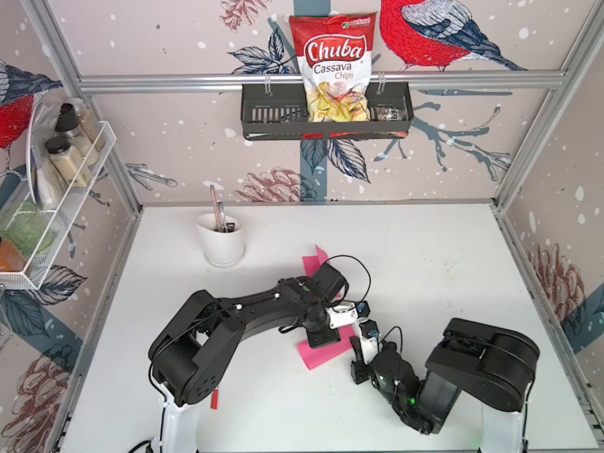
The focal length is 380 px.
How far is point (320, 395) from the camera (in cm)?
85.7
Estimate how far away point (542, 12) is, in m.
0.860
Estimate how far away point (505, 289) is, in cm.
103.8
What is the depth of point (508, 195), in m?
1.232
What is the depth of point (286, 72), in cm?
96.7
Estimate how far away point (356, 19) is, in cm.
80.6
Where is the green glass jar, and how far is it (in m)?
(23, 223), 0.708 m
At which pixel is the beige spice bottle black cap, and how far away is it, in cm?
(60, 149), 76.1 cm
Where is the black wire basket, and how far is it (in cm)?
(266, 108), 96.4 cm
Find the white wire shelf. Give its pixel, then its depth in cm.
(65, 144), 77.1 cm
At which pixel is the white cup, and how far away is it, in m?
(225, 247), 1.037 m
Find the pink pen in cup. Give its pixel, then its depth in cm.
(218, 210), 105.8 cm
